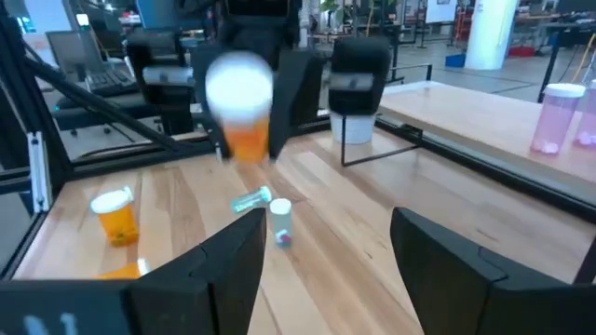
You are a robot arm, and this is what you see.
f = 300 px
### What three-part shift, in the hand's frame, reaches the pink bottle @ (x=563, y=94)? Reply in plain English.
For the jaws to reach the pink bottle @ (x=563, y=94), they need to travel 8.7 inches right, 1.0 inches up and 6.9 inches forward.

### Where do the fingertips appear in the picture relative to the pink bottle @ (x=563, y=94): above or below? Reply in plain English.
In the picture, the fingertips are below the pink bottle @ (x=563, y=94).

